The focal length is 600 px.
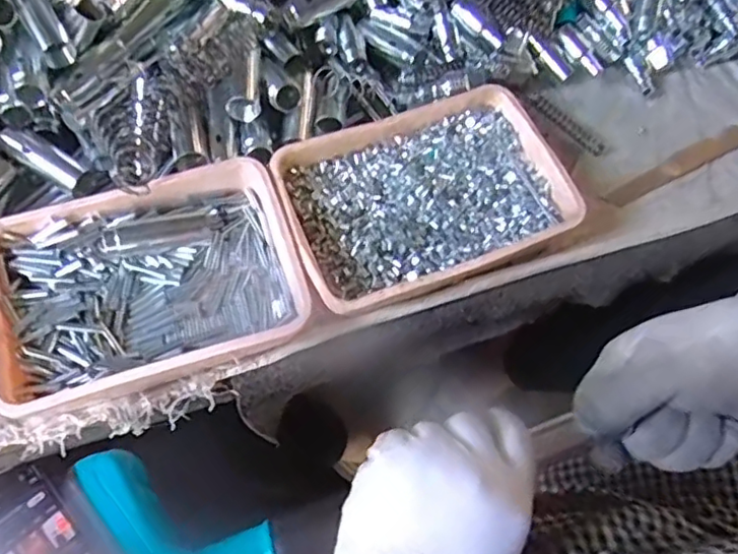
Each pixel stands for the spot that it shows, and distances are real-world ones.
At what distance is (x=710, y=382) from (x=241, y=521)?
1.091ft

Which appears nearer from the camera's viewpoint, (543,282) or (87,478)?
(87,478)

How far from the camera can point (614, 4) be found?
0.512 m

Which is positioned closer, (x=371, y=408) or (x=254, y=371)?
(x=254, y=371)

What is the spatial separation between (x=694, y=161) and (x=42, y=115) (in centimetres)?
51.6

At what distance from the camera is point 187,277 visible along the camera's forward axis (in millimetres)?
427

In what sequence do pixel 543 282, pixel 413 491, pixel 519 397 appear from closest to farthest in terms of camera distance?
pixel 413 491 → pixel 543 282 → pixel 519 397

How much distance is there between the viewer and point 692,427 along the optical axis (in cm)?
32.6

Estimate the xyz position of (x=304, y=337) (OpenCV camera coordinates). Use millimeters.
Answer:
(-45, 42, 415)

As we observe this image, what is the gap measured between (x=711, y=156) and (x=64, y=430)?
528mm

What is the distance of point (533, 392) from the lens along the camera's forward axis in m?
0.836

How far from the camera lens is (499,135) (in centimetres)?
47.4

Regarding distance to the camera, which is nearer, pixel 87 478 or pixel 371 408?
pixel 87 478

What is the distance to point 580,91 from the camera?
1.743 feet

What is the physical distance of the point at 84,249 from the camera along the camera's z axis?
0.413m

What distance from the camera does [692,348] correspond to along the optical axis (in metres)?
0.313

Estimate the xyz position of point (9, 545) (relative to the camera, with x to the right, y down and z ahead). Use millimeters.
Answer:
(-300, 224, 500)

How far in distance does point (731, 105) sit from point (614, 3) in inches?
5.36

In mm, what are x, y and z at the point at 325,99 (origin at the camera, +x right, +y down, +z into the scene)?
(-35, -142, 479)

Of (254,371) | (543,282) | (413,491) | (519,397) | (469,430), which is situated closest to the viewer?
(413,491)

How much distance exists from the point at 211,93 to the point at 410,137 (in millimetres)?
155

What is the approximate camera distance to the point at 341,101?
474mm

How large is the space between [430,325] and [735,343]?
19.0 centimetres
